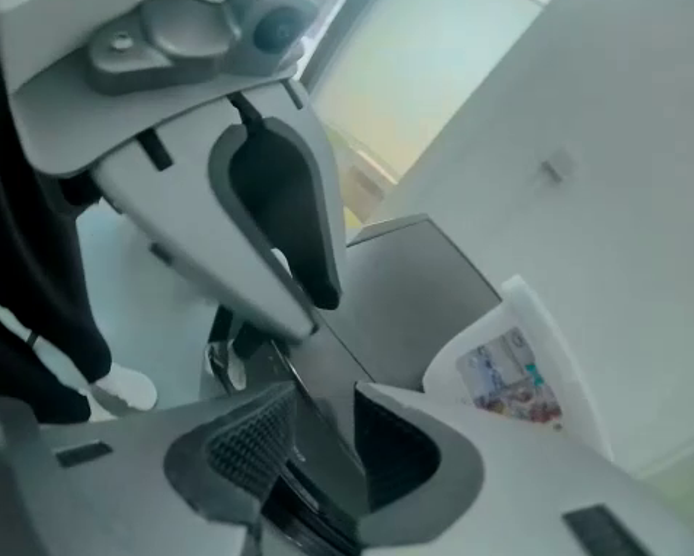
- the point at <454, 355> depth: 132 millimeters
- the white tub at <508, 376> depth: 104 millimeters
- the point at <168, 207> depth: 58 millimeters
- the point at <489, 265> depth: 742 millimeters
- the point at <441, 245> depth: 398 millimeters
